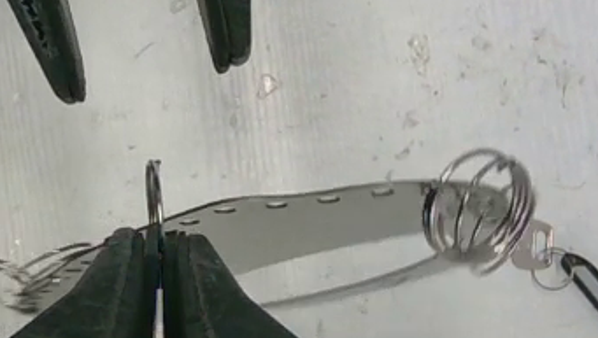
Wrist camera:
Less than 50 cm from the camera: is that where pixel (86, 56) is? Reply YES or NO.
YES
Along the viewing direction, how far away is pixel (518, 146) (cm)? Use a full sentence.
The z-distance from the camera to pixel (518, 146) is 40.5 cm.
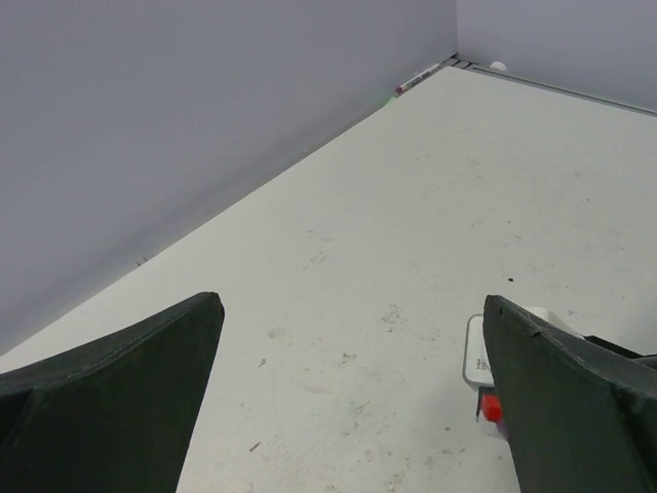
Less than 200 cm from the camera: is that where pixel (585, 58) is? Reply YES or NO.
YES
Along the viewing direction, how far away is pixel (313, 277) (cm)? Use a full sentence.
The z-distance from the camera to pixel (313, 277) is 57.2 cm.
